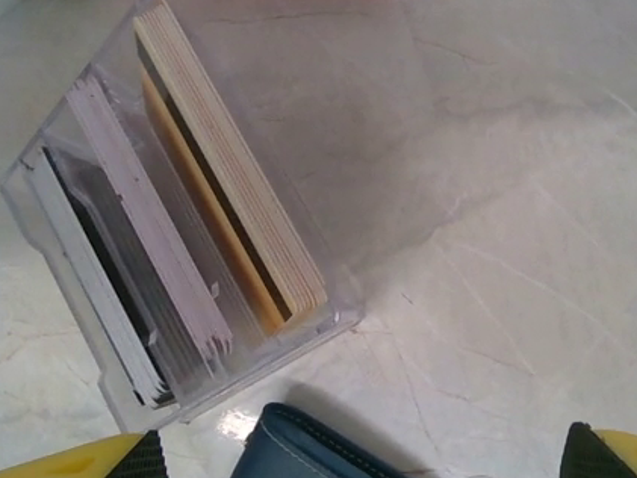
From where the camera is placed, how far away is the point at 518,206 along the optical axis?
7.30 inches

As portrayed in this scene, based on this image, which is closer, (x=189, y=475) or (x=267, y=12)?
(x=267, y=12)

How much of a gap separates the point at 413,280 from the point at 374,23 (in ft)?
0.29

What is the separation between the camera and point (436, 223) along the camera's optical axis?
19.7 centimetres

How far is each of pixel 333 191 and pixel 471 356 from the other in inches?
2.90

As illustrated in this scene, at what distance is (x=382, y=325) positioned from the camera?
20.8 centimetres

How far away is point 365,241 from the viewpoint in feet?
0.68

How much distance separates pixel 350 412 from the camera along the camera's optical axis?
8.47 inches

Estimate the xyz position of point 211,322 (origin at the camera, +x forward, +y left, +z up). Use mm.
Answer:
(154, 27, -22)

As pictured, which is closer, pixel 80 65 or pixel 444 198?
pixel 444 198

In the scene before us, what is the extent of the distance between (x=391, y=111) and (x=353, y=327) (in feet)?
0.25

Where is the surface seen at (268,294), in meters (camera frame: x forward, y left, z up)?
(0.146, 0.012, -0.013)

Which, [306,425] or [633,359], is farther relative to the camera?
[306,425]

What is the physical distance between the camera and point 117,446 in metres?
0.09

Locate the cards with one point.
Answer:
(165,253)

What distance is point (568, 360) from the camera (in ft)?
0.60

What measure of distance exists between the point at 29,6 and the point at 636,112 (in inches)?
9.72

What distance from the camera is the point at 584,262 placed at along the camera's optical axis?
178mm
